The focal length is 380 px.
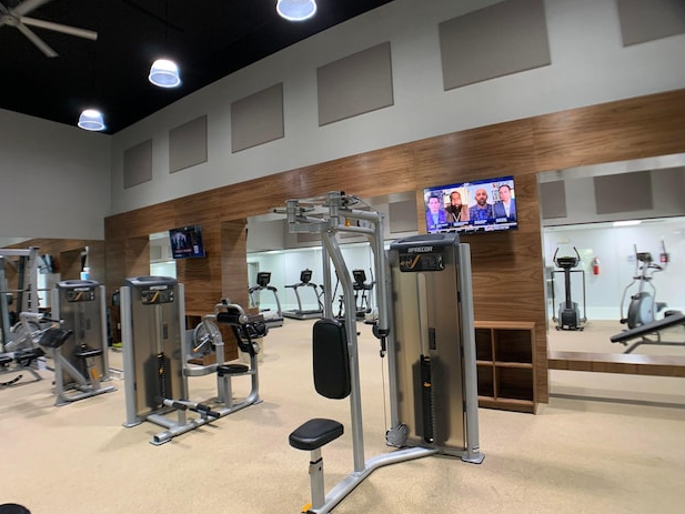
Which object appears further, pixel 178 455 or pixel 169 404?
pixel 169 404

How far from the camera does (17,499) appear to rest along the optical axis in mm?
2775

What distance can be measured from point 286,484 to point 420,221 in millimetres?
3282

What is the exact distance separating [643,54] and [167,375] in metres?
6.14

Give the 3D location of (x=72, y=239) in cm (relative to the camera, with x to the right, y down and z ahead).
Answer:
(-615, -41, 861)

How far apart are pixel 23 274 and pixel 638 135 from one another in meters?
9.28

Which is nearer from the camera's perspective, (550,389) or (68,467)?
(68,467)

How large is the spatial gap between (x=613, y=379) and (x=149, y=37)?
26.5ft

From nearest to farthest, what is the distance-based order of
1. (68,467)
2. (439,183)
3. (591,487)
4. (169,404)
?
(591,487), (68,467), (169,404), (439,183)

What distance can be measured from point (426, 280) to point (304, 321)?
892cm

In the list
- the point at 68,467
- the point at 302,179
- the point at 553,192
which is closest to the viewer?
the point at 68,467

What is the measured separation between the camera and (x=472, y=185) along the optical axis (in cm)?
442

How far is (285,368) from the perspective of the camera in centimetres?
615

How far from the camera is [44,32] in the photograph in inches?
211

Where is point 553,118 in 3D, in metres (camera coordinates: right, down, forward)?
(2.29, -1.51, 4.08)

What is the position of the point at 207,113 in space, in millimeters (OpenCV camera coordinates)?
(-2588, -2740, 7199)

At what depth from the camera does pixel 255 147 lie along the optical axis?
6502mm

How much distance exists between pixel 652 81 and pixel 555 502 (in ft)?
13.0

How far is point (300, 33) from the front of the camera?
582 cm

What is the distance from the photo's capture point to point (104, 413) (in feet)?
14.7

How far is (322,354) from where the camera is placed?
2533mm

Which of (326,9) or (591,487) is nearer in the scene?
(591,487)

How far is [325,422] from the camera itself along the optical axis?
2370mm
